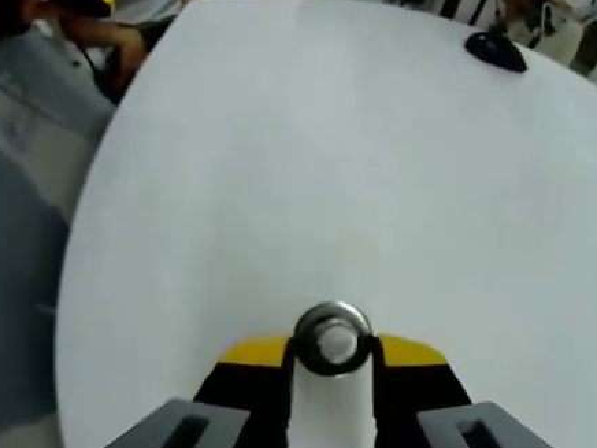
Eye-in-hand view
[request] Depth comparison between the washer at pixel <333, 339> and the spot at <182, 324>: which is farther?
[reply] Farther: the spot at <182, 324>
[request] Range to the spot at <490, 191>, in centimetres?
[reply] About 21.6 centimetres.
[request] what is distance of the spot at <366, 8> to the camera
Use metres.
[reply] I'd say 0.328 metres.
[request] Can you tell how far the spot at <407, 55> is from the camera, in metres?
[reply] Its depth is about 0.284 metres.
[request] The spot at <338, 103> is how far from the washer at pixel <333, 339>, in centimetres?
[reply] Approximately 20.6 centimetres.
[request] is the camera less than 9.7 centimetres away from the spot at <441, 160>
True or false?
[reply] False.
